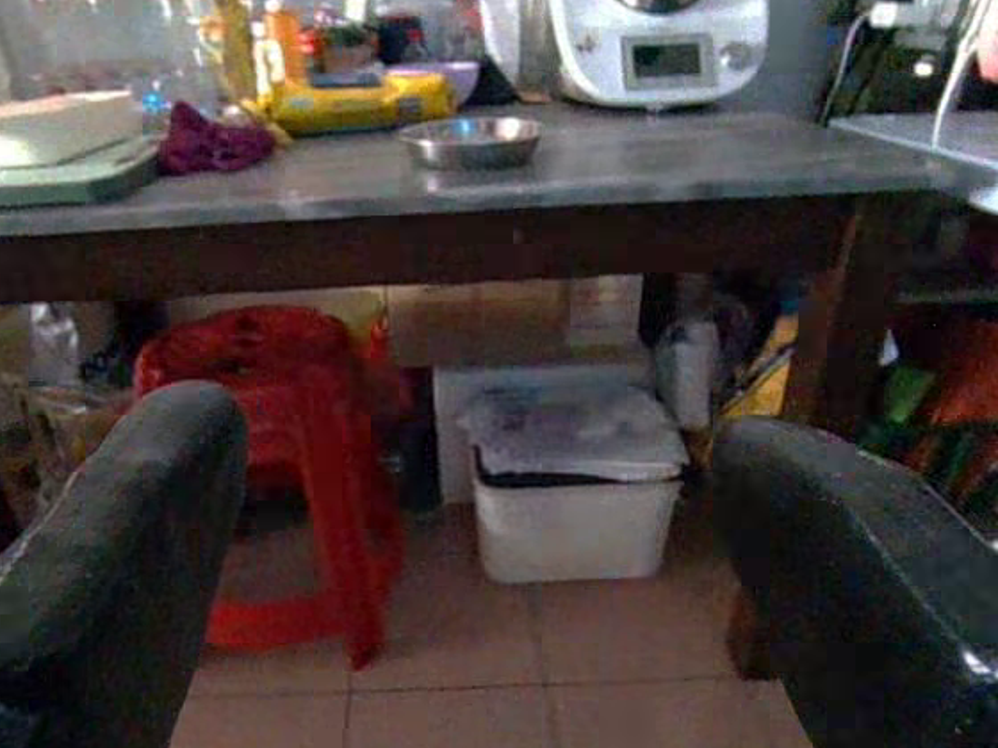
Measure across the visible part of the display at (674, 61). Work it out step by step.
Actual size ~ 8.6 cm
Endpoints: (635, 61), (701, 61)
Apparent size = 701 - 635 = 66 px
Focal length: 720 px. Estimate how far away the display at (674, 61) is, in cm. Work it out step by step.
Depth = focal length * actual size / apparent size = 720 * 8.6 / 66 = 93.8 cm
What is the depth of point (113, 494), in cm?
7.1
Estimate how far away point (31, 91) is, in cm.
119.0
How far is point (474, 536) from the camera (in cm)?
128.8
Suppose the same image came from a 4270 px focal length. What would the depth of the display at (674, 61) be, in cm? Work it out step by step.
Depth = focal length * actual size / apparent size = 4270 * 8.6 / 66 = 556.4 cm
